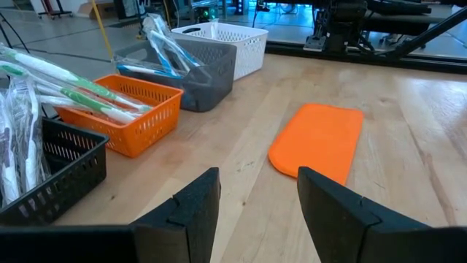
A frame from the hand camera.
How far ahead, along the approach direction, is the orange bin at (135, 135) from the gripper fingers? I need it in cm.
around 16.5 centimetres
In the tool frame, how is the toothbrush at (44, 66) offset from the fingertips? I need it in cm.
left: 23.6 centimetres, up: 3.5 centimetres, forward: 19.0 centimetres
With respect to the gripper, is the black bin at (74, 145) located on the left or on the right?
left
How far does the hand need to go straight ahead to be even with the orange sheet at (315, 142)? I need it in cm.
around 20.2 centimetres
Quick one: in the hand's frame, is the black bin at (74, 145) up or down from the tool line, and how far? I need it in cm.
down: 4.9 centimetres
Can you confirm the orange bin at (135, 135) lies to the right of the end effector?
no
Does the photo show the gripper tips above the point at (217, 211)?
yes
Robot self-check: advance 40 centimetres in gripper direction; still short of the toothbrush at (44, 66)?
no
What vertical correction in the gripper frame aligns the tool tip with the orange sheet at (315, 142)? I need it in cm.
down: 6.6 centimetres
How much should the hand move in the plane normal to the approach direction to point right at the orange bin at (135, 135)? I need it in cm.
left: 12.9 centimetres, down: 4.2 centimetres
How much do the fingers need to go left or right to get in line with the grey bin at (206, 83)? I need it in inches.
left: 2.2 inches
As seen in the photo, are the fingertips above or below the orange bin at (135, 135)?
below
